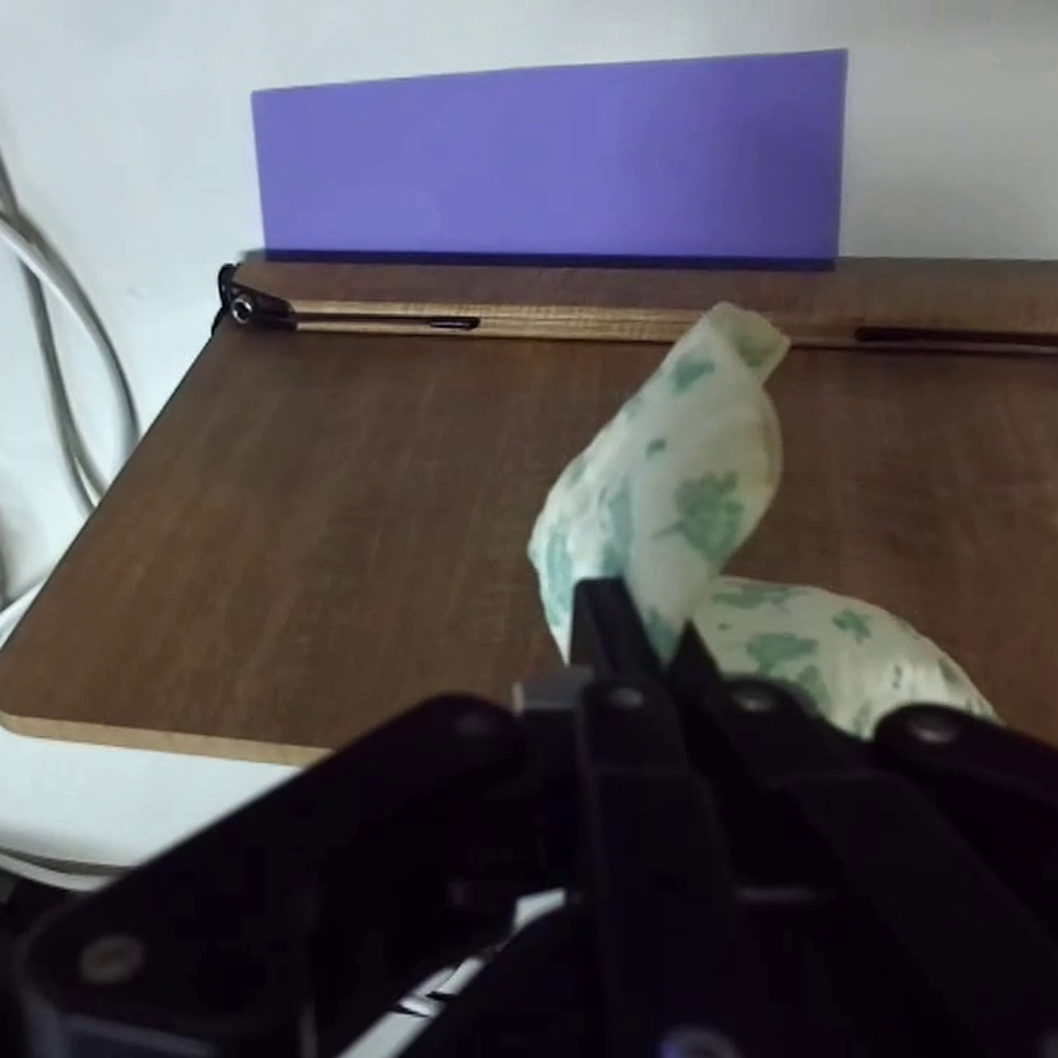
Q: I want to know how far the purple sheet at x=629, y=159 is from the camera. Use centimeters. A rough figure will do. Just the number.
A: 48
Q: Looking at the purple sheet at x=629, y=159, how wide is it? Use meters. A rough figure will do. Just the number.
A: 0.08
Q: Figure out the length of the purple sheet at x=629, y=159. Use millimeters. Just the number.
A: 261
